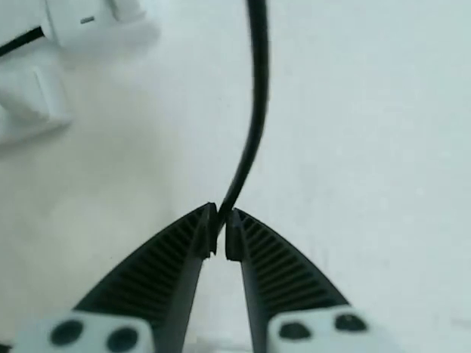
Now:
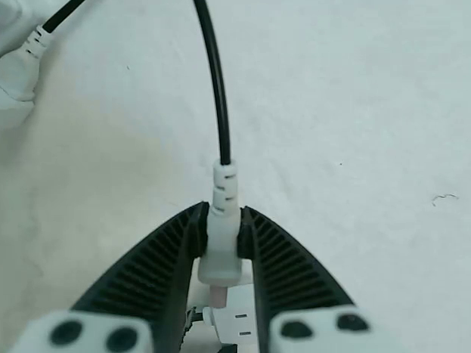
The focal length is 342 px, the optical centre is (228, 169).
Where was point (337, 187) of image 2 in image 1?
[373, 289]
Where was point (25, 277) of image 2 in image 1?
[8, 277]
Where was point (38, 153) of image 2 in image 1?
[85, 154]
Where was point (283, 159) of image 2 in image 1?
[331, 245]
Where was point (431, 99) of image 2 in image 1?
out of view
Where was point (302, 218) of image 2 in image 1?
hidden
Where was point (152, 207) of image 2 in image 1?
hidden
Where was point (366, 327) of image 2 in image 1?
on the gripper
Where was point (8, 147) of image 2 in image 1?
[55, 137]
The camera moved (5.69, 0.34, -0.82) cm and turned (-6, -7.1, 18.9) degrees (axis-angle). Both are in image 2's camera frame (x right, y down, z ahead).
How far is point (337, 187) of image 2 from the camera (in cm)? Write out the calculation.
In image 1: (373, 289)
Lens distortion: small
Without the rotation = (373, 289) rotated by (6, 7.1, -18.9) degrees = (449, 195)
Parallax in x = 449 - 337 = 112 px
Pixels from centre = 449 - 228 = 221 px
Depth = (focal length * move right - pixels from centre * move ahead) / parallax = (342 * 5.69 - 221 * (-0.82)) / 112 = (1945.98 - (-181.22)) / 112 = 2127.2 / 112 = 19.0 cm
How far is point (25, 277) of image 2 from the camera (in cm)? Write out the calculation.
In image 1: (8, 277)
Lens distortion: small
Without the rotation = (8, 277) rotated by (6, 7.1, -18.9) degrees = (105, 286)
Parallax in x = 105 - 25 = 80 px
Pixels from centre = 105 - 228 = -123 px
Depth = (focal length * move right - pixels from centre * move ahead) / parallax = (342 * 5.69 - (-123) * (-0.82)) / 80 = (1945.98 - 100.86) / 80 = 1845.12 / 80 = 23.1 cm
